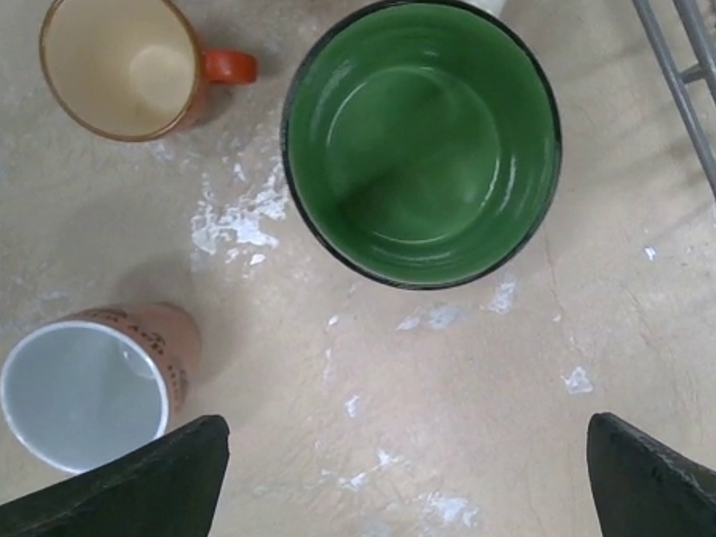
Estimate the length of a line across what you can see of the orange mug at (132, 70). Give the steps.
Physical size ≈ 6.4 cm
Opposite edges: (91, 130), (177, 7)
Size in pixels = sqrt((177 - 91)^2 + (130 - 7)^2) = 150 px
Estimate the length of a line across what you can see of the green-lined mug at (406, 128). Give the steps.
Physical size ≈ 9.8 cm
Opposite edges: (285, 153), (552, 99)
Size in pixels = sqrt((552 - 285)^2 + (153 - 99)^2) = 272 px
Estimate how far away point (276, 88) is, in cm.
30.9
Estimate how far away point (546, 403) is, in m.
0.363
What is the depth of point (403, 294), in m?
0.340
